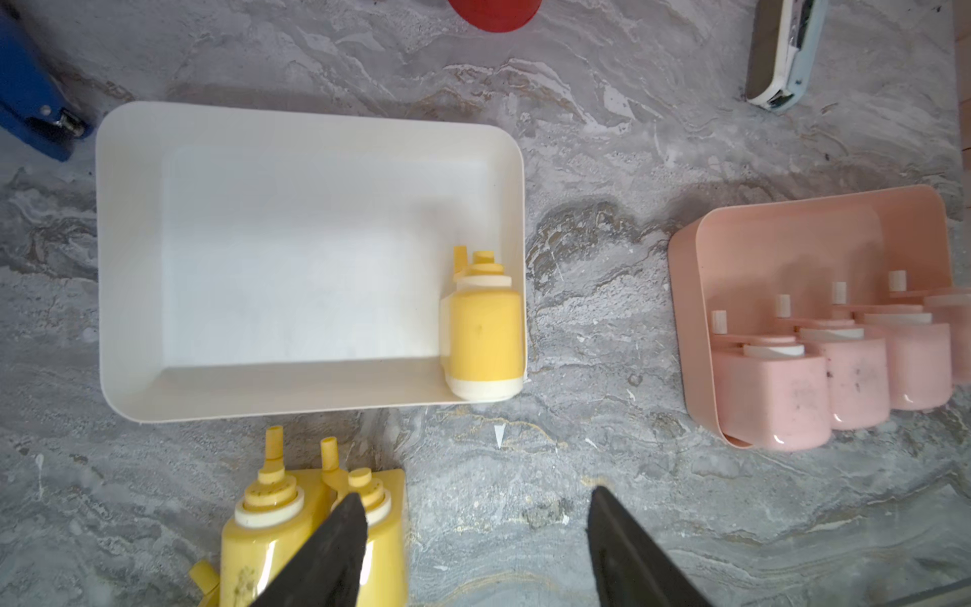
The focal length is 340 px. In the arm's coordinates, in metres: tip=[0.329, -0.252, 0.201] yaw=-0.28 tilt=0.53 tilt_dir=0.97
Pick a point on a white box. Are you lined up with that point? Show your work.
White box: pixel (309, 122)
Going straight down, the gripper lands at: (439, 393)
Error right in the image: about -0.087 m
Error up in the image: about 0.173 m
Image right, in the arm's axes = (cos(yaw), sin(yaw)) = (cos(-0.28), sin(-0.28)) = (0.961, -0.276)
Image up, in the arm's axes = (-sin(yaw), cos(yaw)) = (0.276, 0.961)
Move = error right * image right + error up * image up = -0.087 * (0.961, -0.276) + 0.173 * (0.276, 0.961) = (-0.036, 0.190) m
New position = tip + move = (0.329, -0.252) + (-0.036, 0.190) = (0.293, -0.062) m
Length of the move = sqrt((-0.036)^2 + 0.190^2) = 0.193 m
Lined up (within 0.02 m)? 0.193 >= 0.02, so no
